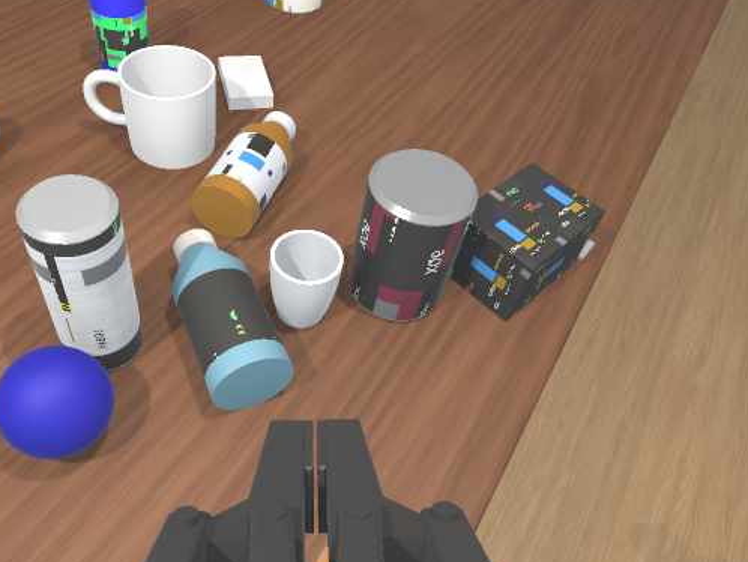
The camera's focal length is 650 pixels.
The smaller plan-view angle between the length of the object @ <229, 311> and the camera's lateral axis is 63 deg.
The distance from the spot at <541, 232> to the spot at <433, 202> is 11.0cm.
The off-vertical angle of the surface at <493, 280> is 0 deg.
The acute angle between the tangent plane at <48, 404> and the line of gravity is 56 deg.
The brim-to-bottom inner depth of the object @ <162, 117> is 6.7cm.
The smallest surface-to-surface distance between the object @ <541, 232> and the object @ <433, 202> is 0.7cm.
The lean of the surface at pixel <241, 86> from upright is 90 deg.
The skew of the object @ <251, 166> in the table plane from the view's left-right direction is 73 deg.
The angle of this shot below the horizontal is 49 deg.
